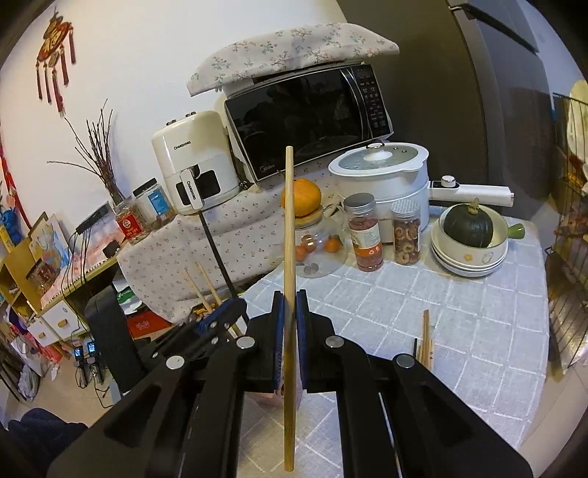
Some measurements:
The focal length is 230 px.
### Is pixel column 162, row 228 less than 260 millimeters out from the lens? Answer yes or no.
no

### Is pixel column 387, row 76 nearer the camera than pixel column 472, row 217, or is it the reverse?
pixel column 472, row 217

### Estimate depth: pixel column 200, row 158.
586 millimeters

### Could you estimate how far pixel column 297, row 96 is from the camera?
509 millimeters

